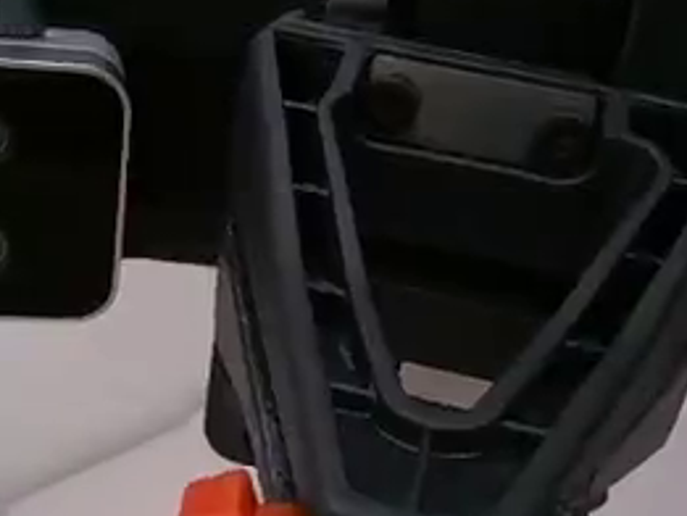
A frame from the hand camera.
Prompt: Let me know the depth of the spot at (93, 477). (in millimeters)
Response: 914 millimeters

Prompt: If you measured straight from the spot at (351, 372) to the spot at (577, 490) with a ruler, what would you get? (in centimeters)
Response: 2.2 centimeters

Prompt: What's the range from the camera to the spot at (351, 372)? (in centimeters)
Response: 9.1 centimeters

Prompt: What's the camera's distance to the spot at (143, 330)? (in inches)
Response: 35.2 inches

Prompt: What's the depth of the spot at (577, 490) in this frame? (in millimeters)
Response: 91 millimeters

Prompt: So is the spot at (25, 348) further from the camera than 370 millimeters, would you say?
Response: yes

